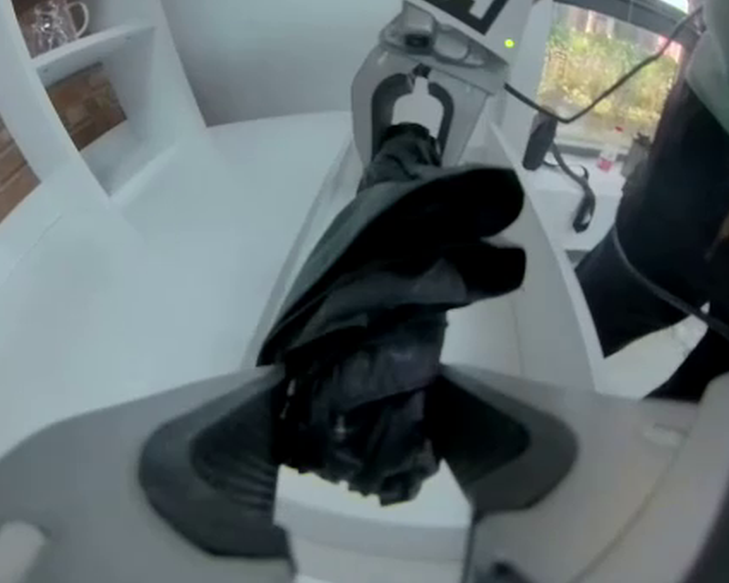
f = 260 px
Which one is more in the foreground, the umbrella at (385, 319) or the spot at pixel (512, 102)? Answer in a sentence. That would be the umbrella at (385, 319).
Depth check: is the spot at pixel (517, 400) in front of the spot at pixel (479, 72) from the camera's point of view? Reply YES or NO. YES.
Need depth of the spot at pixel (359, 384) from the camera. (Unit: cm) Tell me briefly. Looks like 9.8 centimetres.
